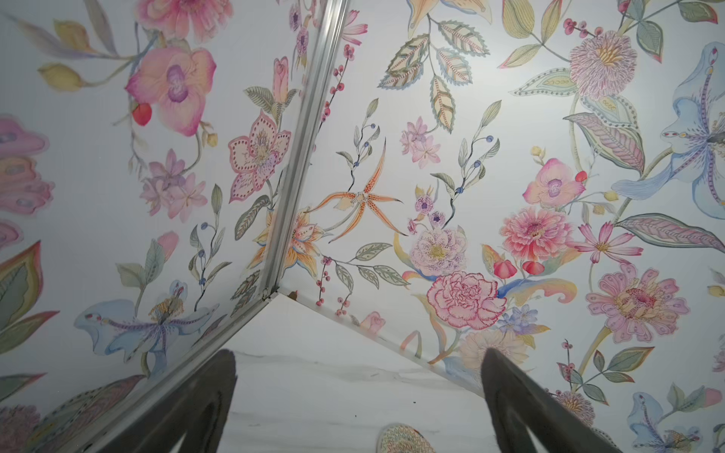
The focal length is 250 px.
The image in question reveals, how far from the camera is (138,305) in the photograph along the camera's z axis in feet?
1.131

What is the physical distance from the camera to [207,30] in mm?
296

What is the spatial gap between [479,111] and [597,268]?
36.4cm

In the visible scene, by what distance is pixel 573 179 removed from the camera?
473 millimetres

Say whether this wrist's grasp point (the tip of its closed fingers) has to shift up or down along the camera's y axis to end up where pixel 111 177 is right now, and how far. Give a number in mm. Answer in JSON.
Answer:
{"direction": "up", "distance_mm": 92}

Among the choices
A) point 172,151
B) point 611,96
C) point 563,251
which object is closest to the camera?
point 172,151

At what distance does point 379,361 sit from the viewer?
21.01 inches

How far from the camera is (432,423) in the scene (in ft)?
1.467

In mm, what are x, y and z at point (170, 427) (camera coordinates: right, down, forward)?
(-47, 48, 63)

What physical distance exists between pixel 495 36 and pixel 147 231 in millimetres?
617

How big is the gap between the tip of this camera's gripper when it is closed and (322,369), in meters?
0.436

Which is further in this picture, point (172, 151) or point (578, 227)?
point (578, 227)

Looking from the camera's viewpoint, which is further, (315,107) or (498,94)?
(315,107)

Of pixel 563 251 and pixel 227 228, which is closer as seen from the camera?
pixel 227 228

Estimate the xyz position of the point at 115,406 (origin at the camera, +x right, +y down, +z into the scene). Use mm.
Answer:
(-349, 249, 365)

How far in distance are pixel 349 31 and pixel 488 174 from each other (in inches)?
15.12

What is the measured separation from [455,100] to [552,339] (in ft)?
1.658

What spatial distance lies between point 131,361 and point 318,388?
278 millimetres

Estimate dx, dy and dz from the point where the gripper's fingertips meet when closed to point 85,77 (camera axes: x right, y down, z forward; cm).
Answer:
(-23.1, -16.4, 12.1)

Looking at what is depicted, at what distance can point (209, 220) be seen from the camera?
411 millimetres

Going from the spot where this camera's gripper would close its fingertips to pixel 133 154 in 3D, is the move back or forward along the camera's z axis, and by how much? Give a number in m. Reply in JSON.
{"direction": "forward", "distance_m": 0.179}

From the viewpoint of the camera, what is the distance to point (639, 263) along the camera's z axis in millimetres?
471

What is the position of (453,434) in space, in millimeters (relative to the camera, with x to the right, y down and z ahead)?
(164, 347, 441)

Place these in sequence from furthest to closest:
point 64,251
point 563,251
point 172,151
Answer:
point 563,251
point 172,151
point 64,251

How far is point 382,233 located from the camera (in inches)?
23.00

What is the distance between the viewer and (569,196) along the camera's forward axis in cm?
48.0

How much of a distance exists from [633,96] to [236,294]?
82.3 centimetres
